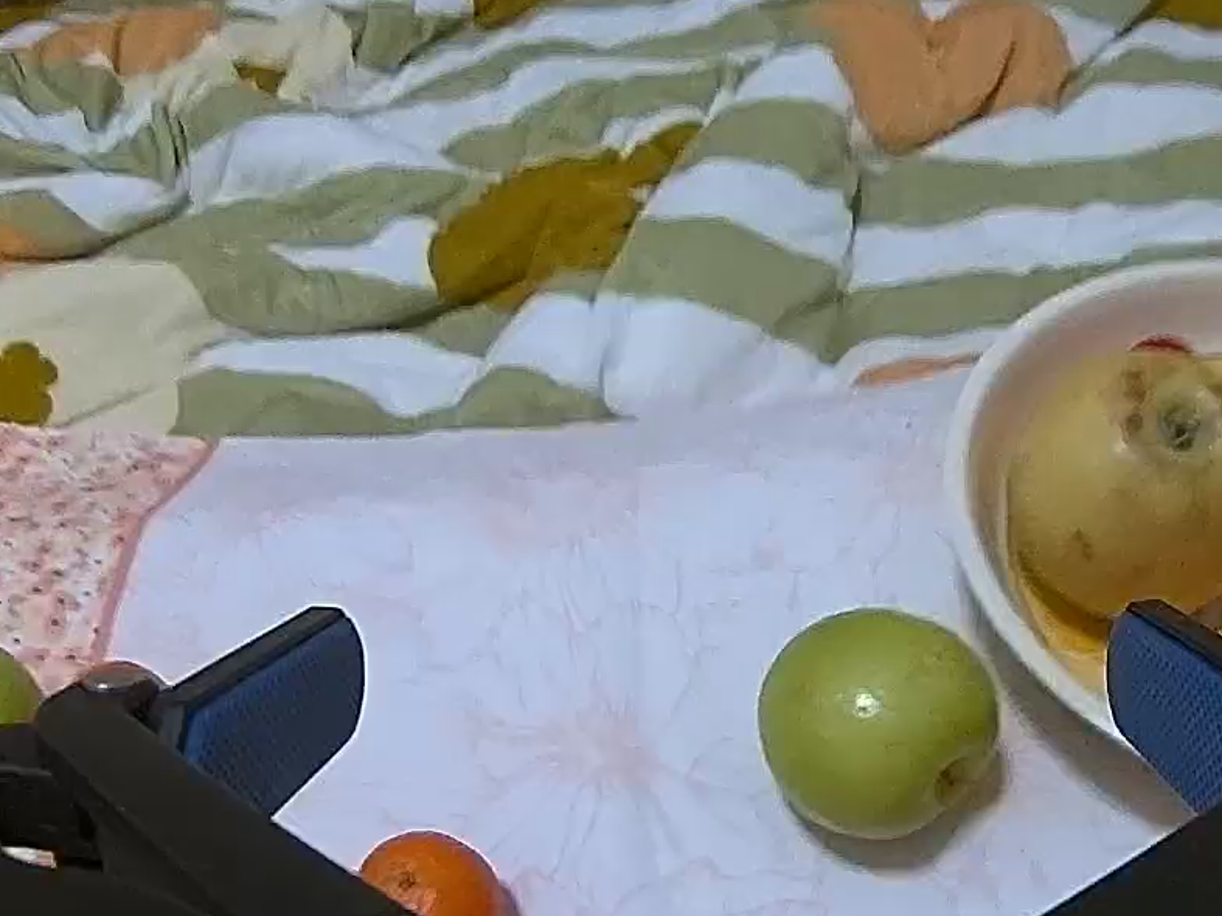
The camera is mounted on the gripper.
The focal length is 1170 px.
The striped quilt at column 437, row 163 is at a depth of 83 cm.
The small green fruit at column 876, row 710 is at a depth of 24 cm.
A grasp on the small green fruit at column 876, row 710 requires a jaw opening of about 5 cm.
